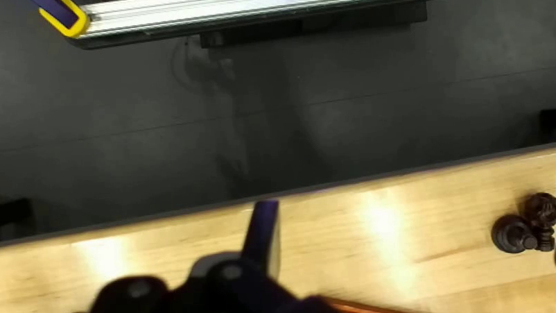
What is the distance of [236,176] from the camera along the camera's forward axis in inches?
56.88

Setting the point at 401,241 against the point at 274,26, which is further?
the point at 274,26

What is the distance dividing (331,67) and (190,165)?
47.8cm

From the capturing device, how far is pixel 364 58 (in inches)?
55.03

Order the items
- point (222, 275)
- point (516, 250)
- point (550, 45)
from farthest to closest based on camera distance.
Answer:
point (550, 45) → point (516, 250) → point (222, 275)

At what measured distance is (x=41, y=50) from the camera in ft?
4.82

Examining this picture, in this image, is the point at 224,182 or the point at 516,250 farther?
the point at 224,182

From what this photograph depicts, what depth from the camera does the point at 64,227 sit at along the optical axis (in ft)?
4.88

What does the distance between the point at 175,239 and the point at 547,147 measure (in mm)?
312

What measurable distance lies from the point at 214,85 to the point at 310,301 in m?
1.37

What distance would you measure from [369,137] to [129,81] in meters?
0.68

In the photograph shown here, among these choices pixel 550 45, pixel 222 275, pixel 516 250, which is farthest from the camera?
pixel 550 45

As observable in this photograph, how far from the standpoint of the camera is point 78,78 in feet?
4.80

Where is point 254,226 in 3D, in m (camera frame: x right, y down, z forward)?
(-0.006, 0.019, 0.138)

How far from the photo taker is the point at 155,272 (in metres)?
0.41

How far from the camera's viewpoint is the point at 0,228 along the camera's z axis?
1.40 metres

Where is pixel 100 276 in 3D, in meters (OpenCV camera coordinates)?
(-0.138, 0.094, 0.412)

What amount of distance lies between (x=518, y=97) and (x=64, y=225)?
1.32 m

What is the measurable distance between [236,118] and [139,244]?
1.04m

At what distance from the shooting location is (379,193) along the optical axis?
0.40m

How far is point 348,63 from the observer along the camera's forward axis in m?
1.40

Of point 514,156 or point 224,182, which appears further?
point 224,182

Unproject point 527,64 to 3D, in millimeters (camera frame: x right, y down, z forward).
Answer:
(695, -258, 1364)
